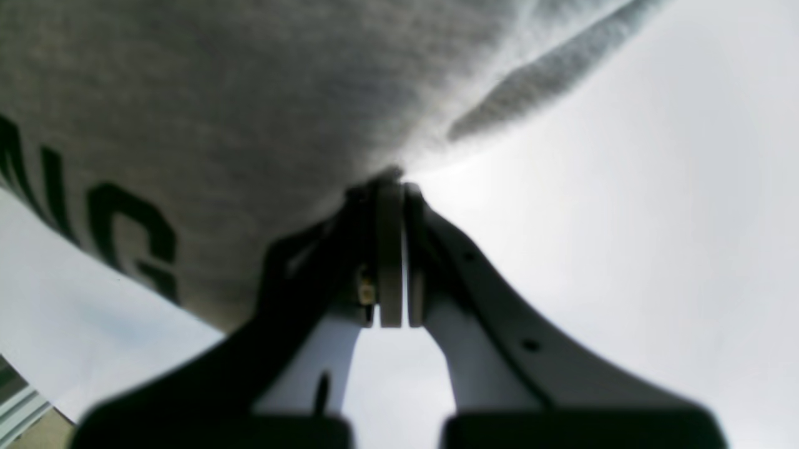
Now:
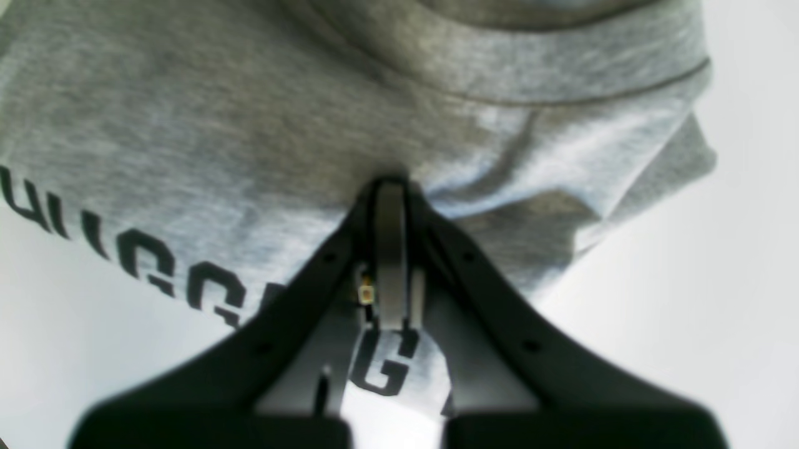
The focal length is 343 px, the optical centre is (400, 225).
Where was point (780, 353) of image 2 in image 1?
out of view
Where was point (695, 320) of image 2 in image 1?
out of view
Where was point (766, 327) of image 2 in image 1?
out of view
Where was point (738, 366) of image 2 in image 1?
out of view
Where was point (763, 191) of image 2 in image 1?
out of view
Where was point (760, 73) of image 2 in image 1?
out of view
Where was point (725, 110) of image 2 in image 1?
out of view
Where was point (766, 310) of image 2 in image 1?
out of view
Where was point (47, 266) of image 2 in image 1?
out of view
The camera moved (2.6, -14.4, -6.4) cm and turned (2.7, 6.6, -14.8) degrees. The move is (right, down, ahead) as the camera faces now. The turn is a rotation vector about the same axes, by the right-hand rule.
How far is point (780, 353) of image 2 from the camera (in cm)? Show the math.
Same point in image 1: out of view, so can't triangulate
Depth by eye ≈ 19.6 cm
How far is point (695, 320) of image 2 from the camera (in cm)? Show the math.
Same point in image 1: out of view, so can't triangulate
Depth by eye ≈ 18.6 cm
